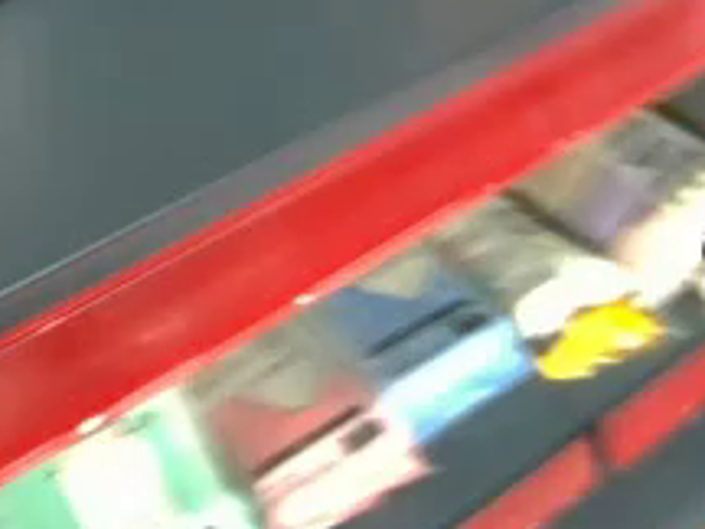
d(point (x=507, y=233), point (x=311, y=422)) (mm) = 229
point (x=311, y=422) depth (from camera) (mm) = 702
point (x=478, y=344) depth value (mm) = 754
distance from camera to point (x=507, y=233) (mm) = 828
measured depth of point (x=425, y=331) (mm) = 751
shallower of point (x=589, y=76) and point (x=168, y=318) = point (x=168, y=318)
